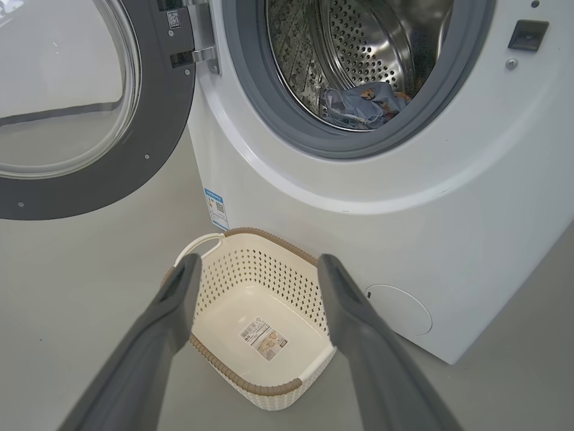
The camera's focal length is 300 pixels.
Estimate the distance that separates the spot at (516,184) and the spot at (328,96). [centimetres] Estimated: 30cm.
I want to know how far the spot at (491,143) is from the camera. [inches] I'd say 11in.
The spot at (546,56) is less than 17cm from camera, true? no
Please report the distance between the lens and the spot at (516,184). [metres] 0.28m, roughly.
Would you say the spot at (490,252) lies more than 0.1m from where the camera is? yes
